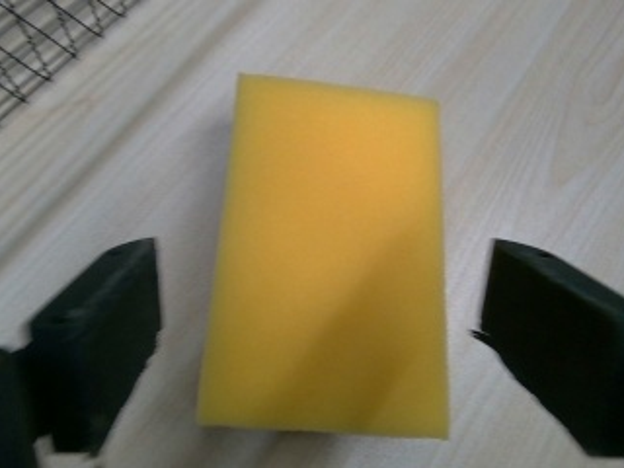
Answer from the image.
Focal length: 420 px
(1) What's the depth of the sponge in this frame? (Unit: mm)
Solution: around 120 millimetres
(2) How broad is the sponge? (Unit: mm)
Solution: around 65 millimetres
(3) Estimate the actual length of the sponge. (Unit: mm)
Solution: around 103 millimetres
